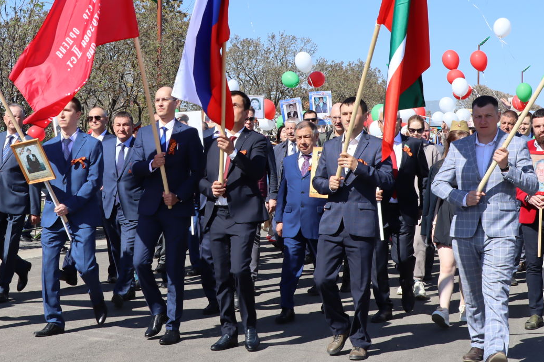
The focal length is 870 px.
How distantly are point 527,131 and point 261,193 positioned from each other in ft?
16.4

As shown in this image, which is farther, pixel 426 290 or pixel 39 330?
pixel 426 290

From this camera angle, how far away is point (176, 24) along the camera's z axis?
3884cm

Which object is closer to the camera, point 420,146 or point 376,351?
point 376,351

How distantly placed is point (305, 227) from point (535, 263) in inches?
87.2

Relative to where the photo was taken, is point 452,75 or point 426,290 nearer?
point 426,290

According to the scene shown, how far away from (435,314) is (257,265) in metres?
3.24

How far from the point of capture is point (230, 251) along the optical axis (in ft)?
23.7

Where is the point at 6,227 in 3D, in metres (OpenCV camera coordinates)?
(-2.91, 0.51, 9.41)

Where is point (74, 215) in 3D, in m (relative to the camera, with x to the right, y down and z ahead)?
(-1.83, 0.32, 8.01)

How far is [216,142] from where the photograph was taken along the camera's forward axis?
7.41 m

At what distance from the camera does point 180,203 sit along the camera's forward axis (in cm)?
732

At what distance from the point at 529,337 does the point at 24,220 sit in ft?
17.1

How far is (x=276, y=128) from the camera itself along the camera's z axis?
2414cm

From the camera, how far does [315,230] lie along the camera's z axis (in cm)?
887

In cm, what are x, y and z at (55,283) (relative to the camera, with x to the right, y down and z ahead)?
(-193, 91, 768)

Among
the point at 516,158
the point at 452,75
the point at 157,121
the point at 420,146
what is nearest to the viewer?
the point at 516,158

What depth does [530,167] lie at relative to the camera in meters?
6.66

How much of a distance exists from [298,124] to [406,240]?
187cm

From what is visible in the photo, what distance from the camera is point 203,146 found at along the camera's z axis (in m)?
7.71

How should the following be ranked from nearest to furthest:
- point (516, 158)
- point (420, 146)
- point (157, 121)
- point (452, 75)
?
point (516, 158)
point (157, 121)
point (420, 146)
point (452, 75)

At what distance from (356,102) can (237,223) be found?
1371 mm

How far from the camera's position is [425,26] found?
6.95 metres
